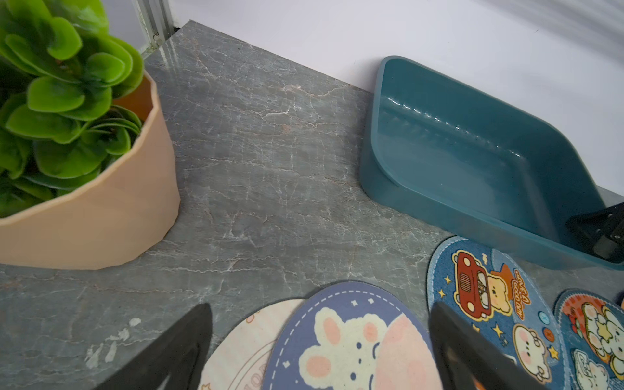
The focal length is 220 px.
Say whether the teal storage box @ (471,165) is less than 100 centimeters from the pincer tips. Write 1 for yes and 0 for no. 1
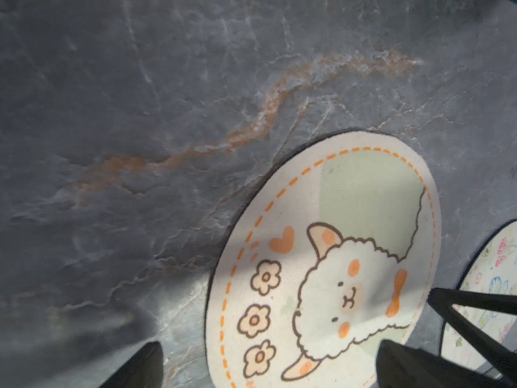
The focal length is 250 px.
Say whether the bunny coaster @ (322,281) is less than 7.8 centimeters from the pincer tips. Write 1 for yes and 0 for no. 1
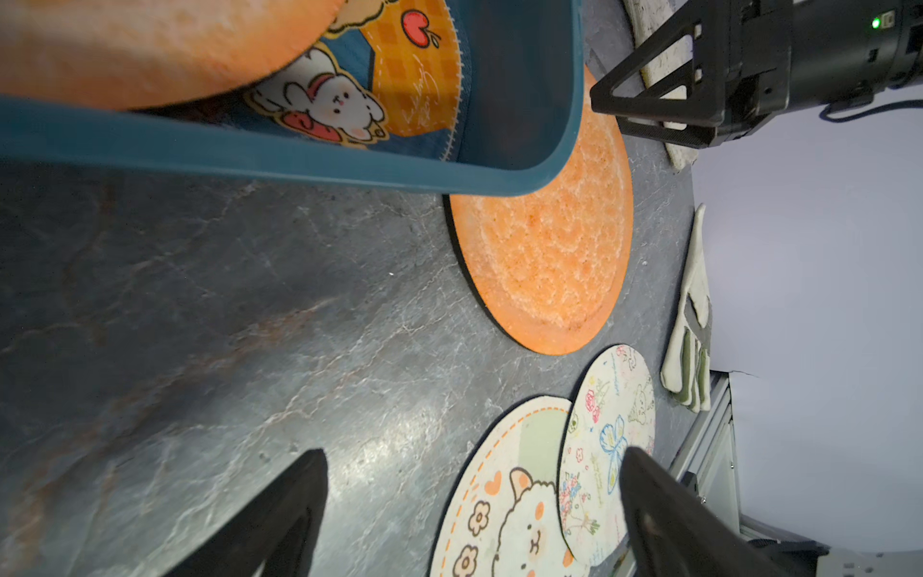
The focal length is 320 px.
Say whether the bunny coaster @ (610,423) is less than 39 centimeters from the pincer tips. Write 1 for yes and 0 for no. 1
